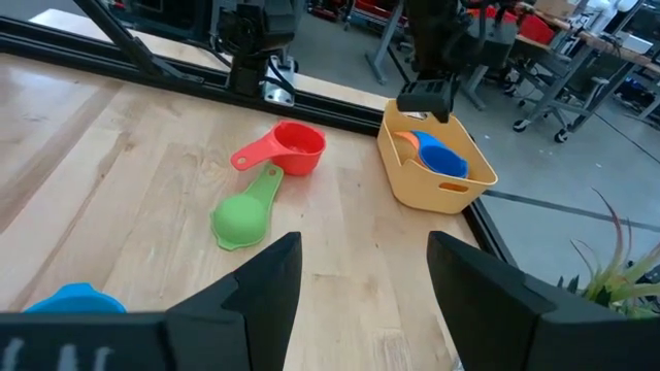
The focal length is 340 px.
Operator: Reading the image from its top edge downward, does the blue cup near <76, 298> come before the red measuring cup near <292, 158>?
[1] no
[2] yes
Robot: [1] no
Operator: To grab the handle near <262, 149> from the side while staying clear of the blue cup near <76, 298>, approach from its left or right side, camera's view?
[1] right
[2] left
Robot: [1] right
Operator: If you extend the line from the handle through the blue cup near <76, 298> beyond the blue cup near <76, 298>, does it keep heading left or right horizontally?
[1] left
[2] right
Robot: [1] left
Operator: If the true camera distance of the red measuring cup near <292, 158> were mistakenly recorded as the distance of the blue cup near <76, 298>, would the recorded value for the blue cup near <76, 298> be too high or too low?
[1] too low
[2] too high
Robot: [2] too high
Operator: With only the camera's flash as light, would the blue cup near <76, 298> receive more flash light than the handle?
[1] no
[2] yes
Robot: [2] yes
